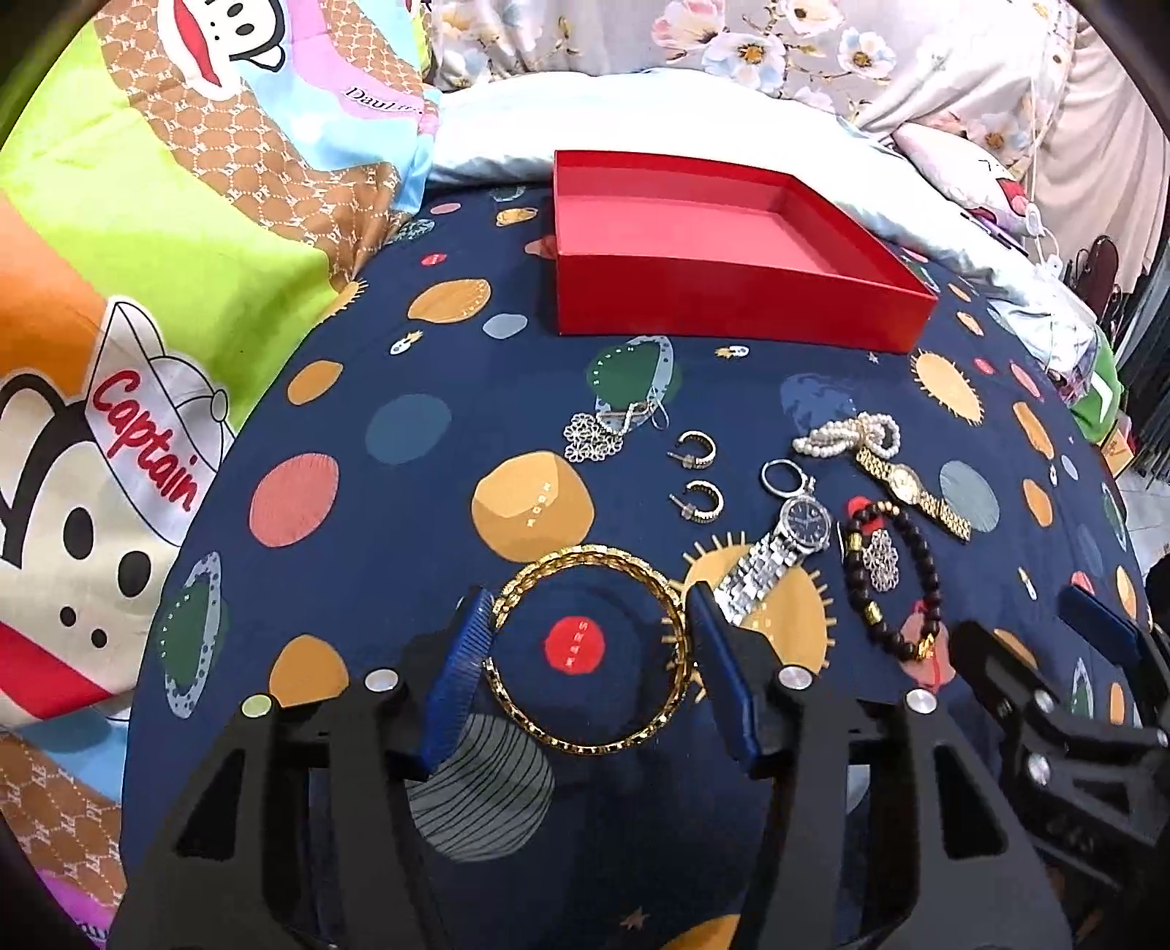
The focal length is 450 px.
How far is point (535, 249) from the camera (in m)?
0.293
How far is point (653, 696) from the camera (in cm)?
12.9
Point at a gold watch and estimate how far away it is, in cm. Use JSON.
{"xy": [906, 485], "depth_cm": 17.6}
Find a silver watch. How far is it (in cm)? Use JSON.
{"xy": [801, 522], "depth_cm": 16.2}
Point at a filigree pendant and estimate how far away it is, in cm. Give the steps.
Location: (592, 435)
Endpoints: (565, 438), (624, 436)
Span in the image = √((624 − 565)² + (438 − 436)²) = 59 px
Real span ≈ 2.5 cm
Distance from the camera = focal length × real span ÷ span in the image = 450 × 2.5 ÷ 59 = 19.1 cm
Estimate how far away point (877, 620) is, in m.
0.138
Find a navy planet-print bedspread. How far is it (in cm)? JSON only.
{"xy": [411, 555], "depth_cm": 15.4}
